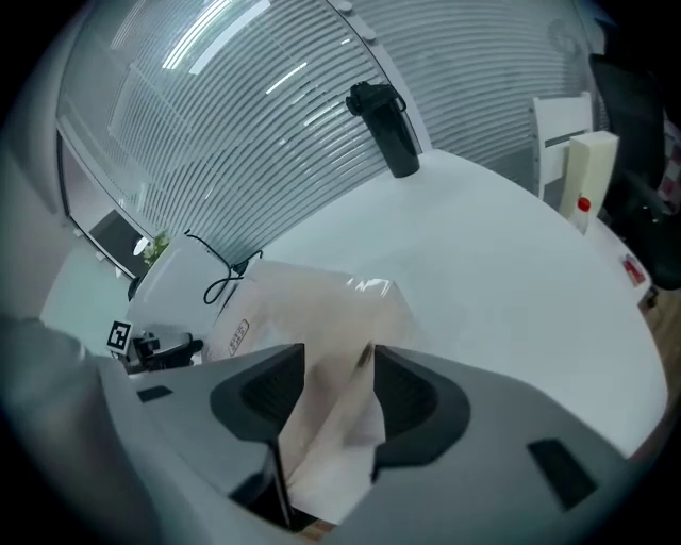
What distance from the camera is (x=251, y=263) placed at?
0.560 m

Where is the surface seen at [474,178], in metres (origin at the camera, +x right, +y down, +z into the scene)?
(0.227, -0.157, 0.207)

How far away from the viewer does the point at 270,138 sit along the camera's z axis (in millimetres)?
340

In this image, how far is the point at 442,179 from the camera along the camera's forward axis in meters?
0.250

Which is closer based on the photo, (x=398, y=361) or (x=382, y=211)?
(x=398, y=361)

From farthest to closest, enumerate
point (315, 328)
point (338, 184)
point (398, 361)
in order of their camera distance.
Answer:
point (338, 184) > point (315, 328) > point (398, 361)

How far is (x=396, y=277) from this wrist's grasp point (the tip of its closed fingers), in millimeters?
130

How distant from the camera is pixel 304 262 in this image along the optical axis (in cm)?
34.2

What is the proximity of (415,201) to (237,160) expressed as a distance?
0.492 m

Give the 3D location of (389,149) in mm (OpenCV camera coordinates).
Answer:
(100, -250, 282)

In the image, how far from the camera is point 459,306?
138 mm

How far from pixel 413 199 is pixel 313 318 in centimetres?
26.8

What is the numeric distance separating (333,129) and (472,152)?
413mm

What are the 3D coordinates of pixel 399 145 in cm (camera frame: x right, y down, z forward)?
(11.7, -25.2, 26.7)

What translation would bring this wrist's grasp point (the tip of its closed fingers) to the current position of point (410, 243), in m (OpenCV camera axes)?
(0.105, -0.091, 0.111)

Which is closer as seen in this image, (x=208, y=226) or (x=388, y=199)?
(x=388, y=199)

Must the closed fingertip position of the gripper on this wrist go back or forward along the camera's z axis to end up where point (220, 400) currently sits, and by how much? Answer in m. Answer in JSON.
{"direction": "back", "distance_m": 0.072}

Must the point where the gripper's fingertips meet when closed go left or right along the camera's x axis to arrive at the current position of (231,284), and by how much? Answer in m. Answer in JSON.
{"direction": "left", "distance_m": 0.362}

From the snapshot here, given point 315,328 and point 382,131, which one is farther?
point 382,131

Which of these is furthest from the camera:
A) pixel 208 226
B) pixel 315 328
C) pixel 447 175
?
pixel 208 226

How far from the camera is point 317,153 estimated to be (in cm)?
37.8

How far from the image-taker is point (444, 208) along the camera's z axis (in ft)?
0.704

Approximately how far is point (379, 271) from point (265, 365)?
187 millimetres

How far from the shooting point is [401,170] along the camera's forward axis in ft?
1.021

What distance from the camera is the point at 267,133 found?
329 millimetres

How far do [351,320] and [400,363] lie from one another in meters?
0.048

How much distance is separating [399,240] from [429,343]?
0.497ft
